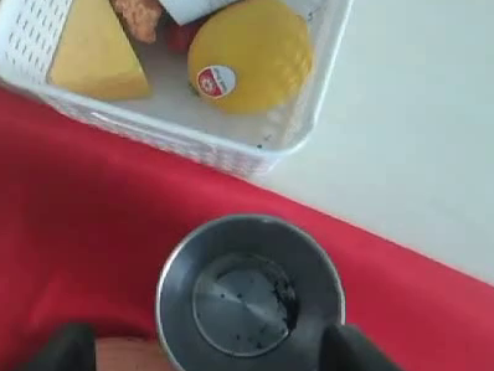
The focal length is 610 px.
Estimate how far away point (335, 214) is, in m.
0.341
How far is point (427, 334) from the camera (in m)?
0.314
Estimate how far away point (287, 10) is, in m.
0.306
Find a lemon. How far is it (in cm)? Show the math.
Position in the image: (250, 56)
Endpoints: (191, 84), (308, 31)
Apparent size = √((308 - 191)² + (84 - 31)²) = 128 px
True size ≈ 6.3 cm
Distance = focal length × true size / apparent size = 610 × 6.3 / 128 = 30.0 cm
